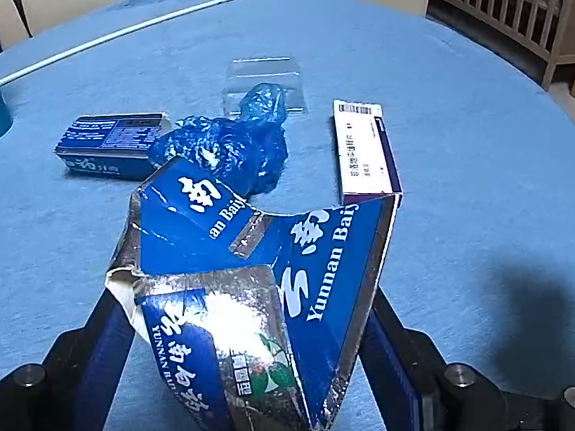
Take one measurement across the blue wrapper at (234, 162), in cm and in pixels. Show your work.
True span ≈ 6.0 cm
Opposite edges: (214, 118), (250, 195)
Span in pixels = √((250 − 214)² + (195 − 118)²) = 85 px
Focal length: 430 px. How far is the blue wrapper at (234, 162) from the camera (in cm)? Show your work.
Distance from the camera = focal length × true span / span in pixels = 430 × 6.0 / 85 = 30.4 cm
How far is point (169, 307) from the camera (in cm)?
9.9
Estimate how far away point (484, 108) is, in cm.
41.6
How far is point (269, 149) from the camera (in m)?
0.319
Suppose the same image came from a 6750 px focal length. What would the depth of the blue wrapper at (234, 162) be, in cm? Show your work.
Distance from the camera = focal length × true span / span in pixels = 6750 × 6.0 / 85 = 476.5 cm
